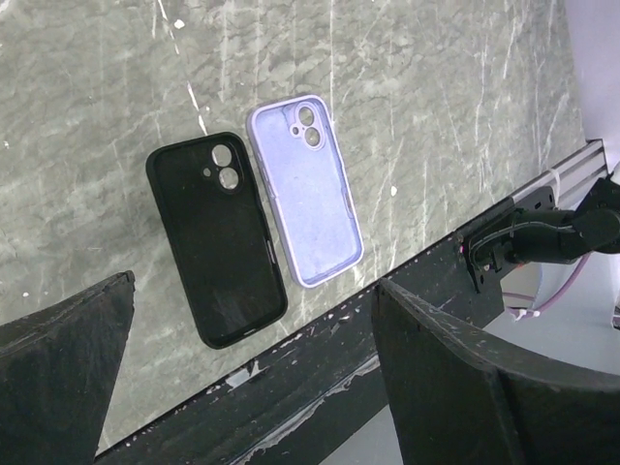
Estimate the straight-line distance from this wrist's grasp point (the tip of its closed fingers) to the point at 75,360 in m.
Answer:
0.064

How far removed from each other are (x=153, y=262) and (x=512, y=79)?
497mm

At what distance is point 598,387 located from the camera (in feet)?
0.171

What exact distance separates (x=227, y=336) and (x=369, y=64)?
0.279m

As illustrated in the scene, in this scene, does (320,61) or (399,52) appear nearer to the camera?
(320,61)

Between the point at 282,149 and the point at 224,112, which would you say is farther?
the point at 282,149

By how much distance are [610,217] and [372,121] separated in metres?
0.249

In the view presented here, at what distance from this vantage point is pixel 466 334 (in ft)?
0.315

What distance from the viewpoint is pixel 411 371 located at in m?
0.111

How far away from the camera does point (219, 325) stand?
0.308 metres

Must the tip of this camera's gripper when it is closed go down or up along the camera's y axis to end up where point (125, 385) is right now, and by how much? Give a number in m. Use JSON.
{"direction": "down", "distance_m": 0.085}

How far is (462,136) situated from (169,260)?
1.178ft

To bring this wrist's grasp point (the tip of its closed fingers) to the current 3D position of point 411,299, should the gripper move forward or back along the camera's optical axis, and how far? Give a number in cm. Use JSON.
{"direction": "back", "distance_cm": 2.9}

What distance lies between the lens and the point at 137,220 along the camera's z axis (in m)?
0.274

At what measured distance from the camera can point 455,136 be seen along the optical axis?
18.93 inches

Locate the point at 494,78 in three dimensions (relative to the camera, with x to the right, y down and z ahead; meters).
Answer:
(0.221, -0.185, 0.525)

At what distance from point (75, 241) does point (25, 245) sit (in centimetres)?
2.8

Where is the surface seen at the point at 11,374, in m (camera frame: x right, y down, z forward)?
(-0.057, 0.027, 0.073)

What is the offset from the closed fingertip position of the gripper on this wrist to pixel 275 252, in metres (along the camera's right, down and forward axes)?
(-0.008, -0.002, 0.193)

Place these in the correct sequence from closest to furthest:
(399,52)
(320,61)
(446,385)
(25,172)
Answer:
(446,385)
(25,172)
(320,61)
(399,52)

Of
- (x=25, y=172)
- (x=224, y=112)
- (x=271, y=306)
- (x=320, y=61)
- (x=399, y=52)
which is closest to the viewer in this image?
(x=25, y=172)

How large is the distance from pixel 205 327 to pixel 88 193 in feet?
0.409

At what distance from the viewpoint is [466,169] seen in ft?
1.619

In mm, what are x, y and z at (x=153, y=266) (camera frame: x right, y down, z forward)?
(-109, 24, 281)

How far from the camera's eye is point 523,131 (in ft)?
1.855

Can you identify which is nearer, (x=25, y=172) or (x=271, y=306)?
(x=25, y=172)

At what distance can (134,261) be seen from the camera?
10.76 inches
